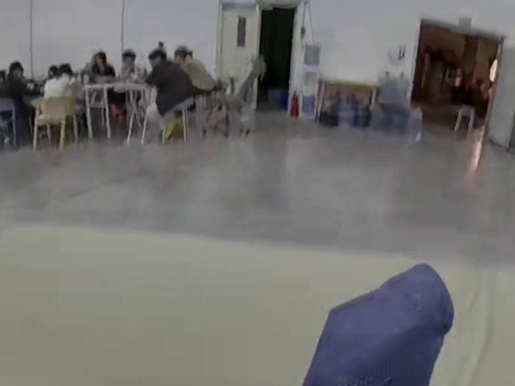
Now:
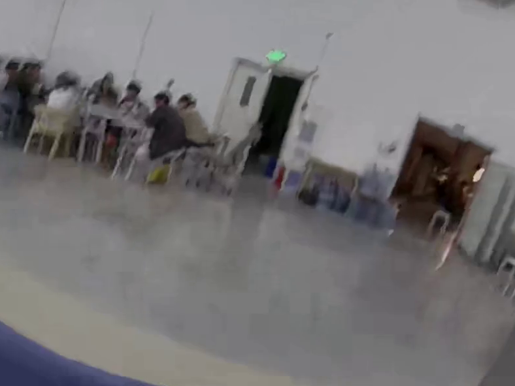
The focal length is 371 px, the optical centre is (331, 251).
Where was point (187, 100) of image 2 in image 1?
[183, 52]
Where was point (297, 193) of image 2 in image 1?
[315, 117]
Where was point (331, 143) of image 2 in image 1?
[339, 61]
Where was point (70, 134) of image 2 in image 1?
[75, 116]
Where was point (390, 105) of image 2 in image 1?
[389, 13]
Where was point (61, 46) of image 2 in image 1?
[41, 46]
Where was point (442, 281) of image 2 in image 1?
[481, 175]
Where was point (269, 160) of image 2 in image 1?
[280, 94]
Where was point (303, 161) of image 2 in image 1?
[314, 84]
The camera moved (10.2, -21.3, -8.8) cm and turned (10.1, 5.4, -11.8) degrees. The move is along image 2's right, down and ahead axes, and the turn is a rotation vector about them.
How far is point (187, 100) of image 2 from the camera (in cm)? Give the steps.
Same point in image 1: (183, 52)
Lens distortion: too large to triangulate
Depth by eye ≈ 502.3 cm
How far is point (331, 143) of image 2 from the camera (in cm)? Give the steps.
Same point in image 1: (339, 61)
Lens distortion: too large to triangulate
Depth by eye ≈ 658.4 cm
